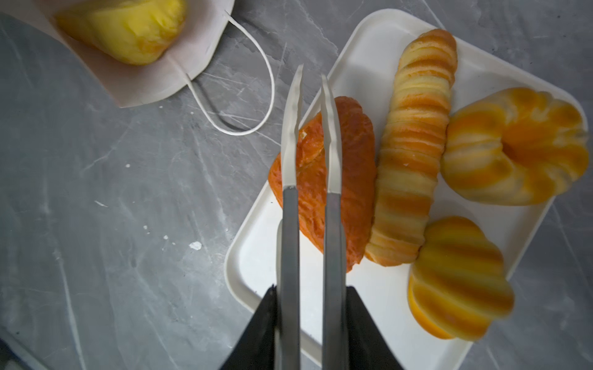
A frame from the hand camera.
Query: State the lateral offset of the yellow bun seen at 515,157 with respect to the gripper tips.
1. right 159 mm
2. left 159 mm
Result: 1
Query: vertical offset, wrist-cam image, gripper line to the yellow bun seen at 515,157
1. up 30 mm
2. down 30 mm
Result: 1
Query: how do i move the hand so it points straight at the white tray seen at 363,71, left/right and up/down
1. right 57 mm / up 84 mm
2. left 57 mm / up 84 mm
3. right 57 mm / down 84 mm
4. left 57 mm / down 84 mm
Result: 1
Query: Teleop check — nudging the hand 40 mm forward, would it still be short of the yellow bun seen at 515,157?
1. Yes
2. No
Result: 1
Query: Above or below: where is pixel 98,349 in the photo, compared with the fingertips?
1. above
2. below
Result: 2
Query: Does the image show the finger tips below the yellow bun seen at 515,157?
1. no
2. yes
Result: 2
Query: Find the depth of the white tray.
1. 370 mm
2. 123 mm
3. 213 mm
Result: 3
